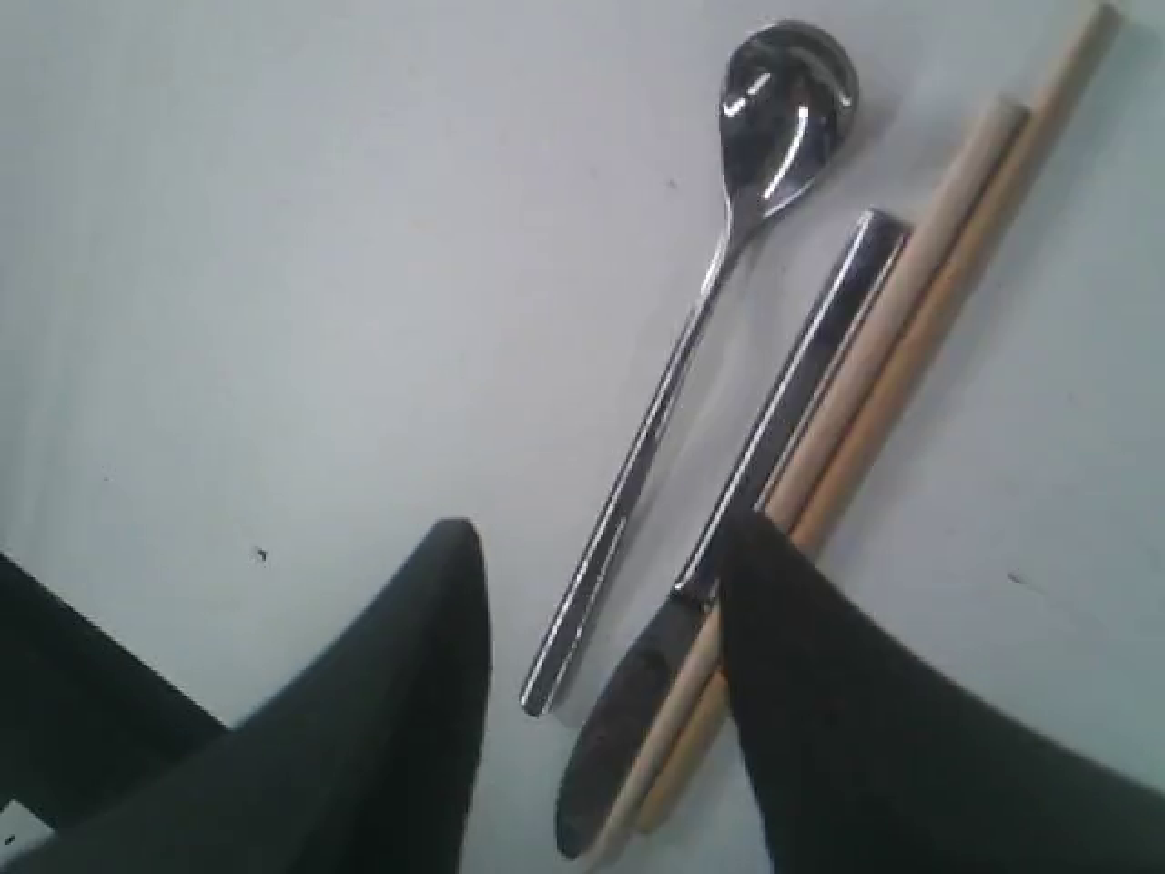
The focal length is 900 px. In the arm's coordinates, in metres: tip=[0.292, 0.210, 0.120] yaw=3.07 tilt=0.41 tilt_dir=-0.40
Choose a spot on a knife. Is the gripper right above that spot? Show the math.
Knife: pixel (783, 419)
Going straight down, the gripper lands at: (753, 426)
Offset right in the image ≈ 0.008 m
Offset up in the image ≈ 0.003 m
Image right, in the arm's axes = (cos(yaw), sin(yaw)) = (cos(3.07), sin(3.07)) = (-0.997, 0.072)
Image up, in the arm's axes = (-sin(yaw), cos(yaw)) = (-0.072, -0.997)
Move = offset right × image right + offset up × image up = 0.008 × (-0.997, 0.072) + 0.003 × (-0.072, -0.997) = (-0.008, -0.002) m
New position = tip + move = (0.292, 0.210) + (-0.008, -0.002) = (0.284, 0.208) m
Length of the move = √((-0.008)² + (-0.002)²) = 0.008 m
Lined up (within 0.02 m)? 0.008 < 0.02, so yes
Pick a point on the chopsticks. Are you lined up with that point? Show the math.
Chopsticks: pixel (925, 312)
Going straight down, the gripper lands at: (753, 426)
Offset right in the image ≈ 0.038 m
Offset up in the image ≈ 0.033 m
Image right, in the arm's axes = (cos(yaw), sin(yaw)) = (cos(3.07), sin(3.07)) = (-0.997, 0.072)
Image up, in the arm's axes = (-sin(yaw), cos(yaw)) = (-0.072, -0.997)
Move = offset right × image right + offset up × image up = 0.038 × (-0.997, 0.072) + 0.033 × (-0.072, -0.997) = (-0.040, -0.030) m
New position = tip + move = (0.292, 0.210) + (-0.040, -0.030) = (0.252, 0.180) m
Length of the move = √((-0.040)² + (-0.030)²) = 0.050 m
Lined up (within 0.02 m)? 0.050 ≥ 0.02, so no
